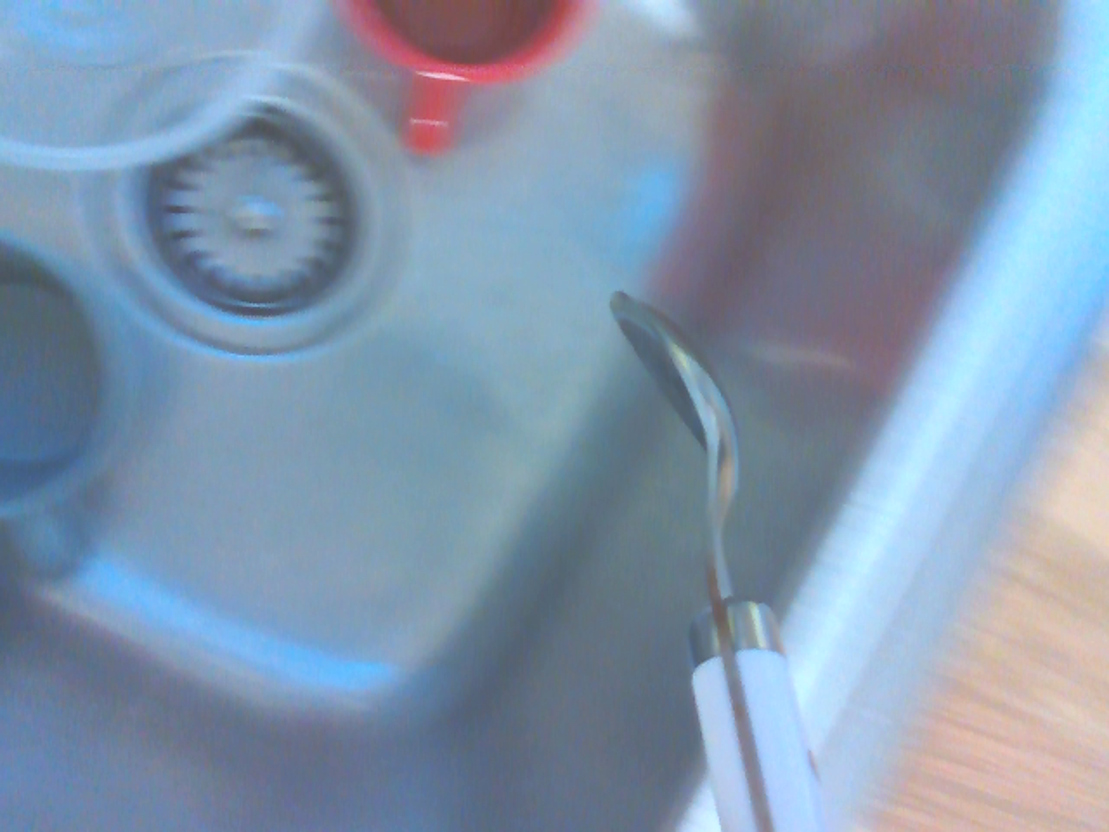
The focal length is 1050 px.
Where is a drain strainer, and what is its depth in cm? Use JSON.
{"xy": [248, 215], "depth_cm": 42.7}
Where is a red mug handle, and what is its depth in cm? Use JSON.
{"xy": [437, 94], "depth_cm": 38.3}
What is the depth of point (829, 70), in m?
0.38
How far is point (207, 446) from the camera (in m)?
0.43
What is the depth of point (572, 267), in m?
0.45
